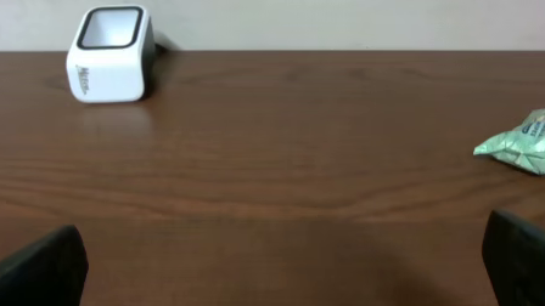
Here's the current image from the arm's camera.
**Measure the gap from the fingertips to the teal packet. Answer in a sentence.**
Distance from the claw tips to the teal packet is estimated at 341 millimeters.

